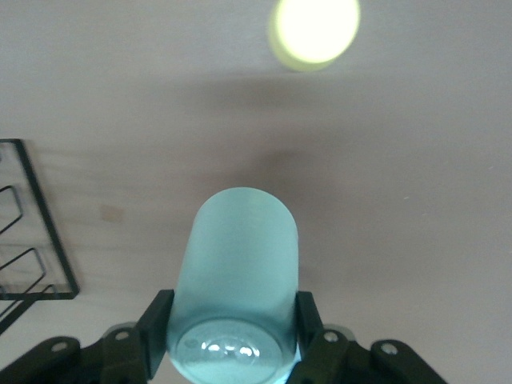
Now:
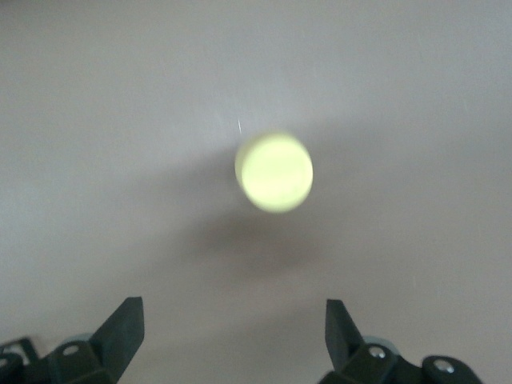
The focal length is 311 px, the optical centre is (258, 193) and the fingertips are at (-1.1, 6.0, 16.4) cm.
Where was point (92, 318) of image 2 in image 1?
[86, 139]
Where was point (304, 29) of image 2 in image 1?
out of view
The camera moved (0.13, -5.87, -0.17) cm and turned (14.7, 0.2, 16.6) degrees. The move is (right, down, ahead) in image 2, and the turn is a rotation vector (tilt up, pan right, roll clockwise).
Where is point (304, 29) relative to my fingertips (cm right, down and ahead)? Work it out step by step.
In image 1: out of view, so can't triangulate
Depth by eye ≈ 30.5 cm
Right of the camera ≈ 4.6 cm
Down from the camera ≈ -16.3 cm
From the fingertips = (right, down, depth) - fingertips = (4.6, -16.3, 30.5) - (-1.1, 6.0, 16.4) = (5.7, -22.3, 14.1) cm
Between the fingers? no
